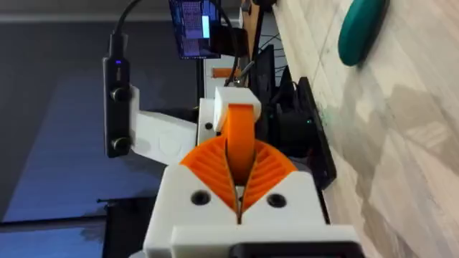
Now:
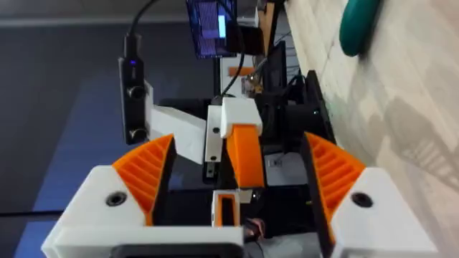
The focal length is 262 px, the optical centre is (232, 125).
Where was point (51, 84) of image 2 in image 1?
[24, 86]
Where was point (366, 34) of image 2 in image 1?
[366, 42]
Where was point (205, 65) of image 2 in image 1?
[188, 66]
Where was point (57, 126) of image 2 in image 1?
[30, 130]
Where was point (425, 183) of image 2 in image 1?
[436, 204]
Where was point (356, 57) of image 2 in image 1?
[355, 67]
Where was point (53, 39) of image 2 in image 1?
[25, 38]
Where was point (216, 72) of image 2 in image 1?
[199, 74]
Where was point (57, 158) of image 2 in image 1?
[31, 163]
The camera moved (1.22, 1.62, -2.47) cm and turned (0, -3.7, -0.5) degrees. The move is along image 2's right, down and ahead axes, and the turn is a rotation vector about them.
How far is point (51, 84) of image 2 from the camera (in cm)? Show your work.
Match in image 1: (24, 86)
Lens distortion: small
Without the rotation = (24, 86) rotated by (0, 3.7, 0.5) degrees = (51, 86)
Shift in y = 86 - 84 = 2 px, too small to triangulate
Depth by eye ≈ 203.3 cm
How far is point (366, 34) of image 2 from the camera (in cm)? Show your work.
Match in image 1: (366, 42)
Lens distortion: small
Without the rotation = (366, 42) rotated by (0, 3.7, 0.5) degrees = (389, 40)
Shift in x = 389 - 366 = 23 px
Pixels from centre = 389 - 232 = 157 px
Depth = (focal length × move right - pixels from centre × move ahead) / shift = (262 × 1.22 - 157 × (-2.47)) / 23 = (319.64 - (-387.79)) / 23 = 707.43 / 23 = 30.8 cm
